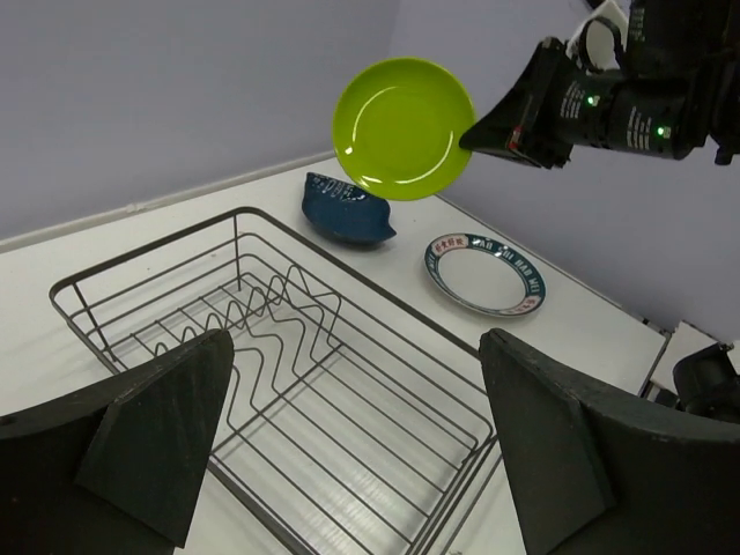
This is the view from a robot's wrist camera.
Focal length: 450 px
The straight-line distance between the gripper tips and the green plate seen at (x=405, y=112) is 15 inches.
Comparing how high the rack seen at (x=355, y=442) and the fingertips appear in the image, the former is lower.
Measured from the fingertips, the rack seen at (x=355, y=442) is 14 inches away.
